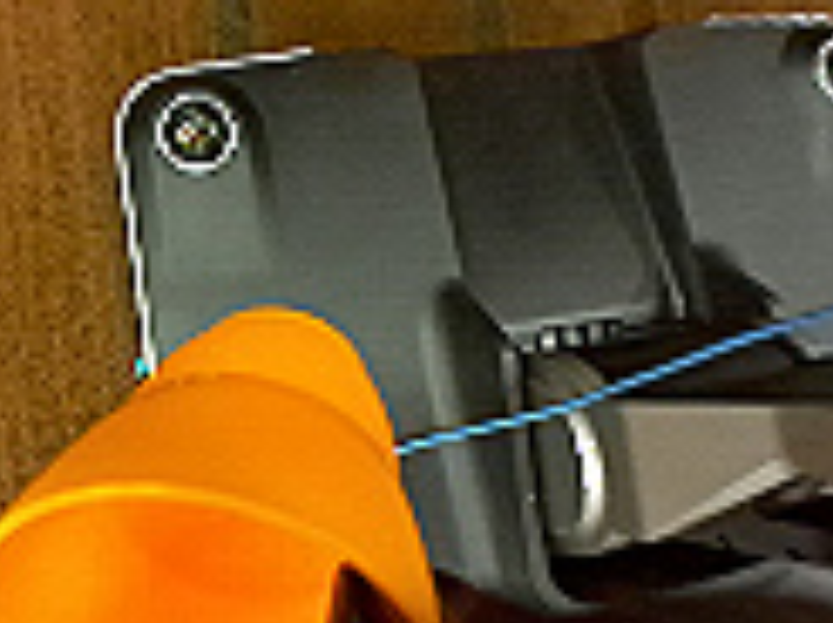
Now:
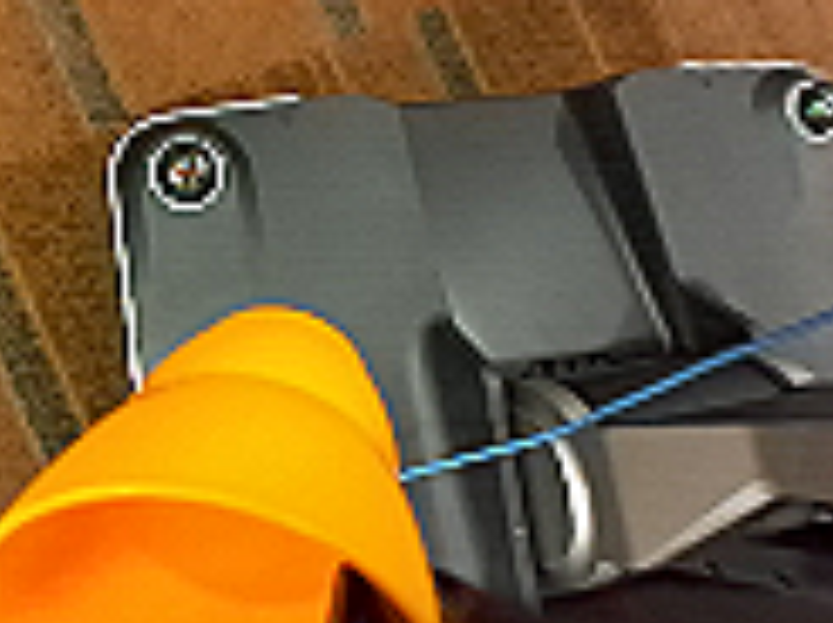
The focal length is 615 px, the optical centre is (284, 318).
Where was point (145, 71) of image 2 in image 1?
out of view
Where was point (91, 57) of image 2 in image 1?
out of view
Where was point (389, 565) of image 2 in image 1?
on the gripper
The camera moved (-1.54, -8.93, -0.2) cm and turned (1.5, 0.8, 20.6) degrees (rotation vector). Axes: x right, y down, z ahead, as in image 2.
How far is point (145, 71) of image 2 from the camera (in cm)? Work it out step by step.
In image 1: out of view, so can't triangulate
Estimated depth ~ 72.6 cm
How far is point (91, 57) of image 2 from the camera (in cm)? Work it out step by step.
In image 1: out of view, so can't triangulate
Estimated depth ~ 71.5 cm
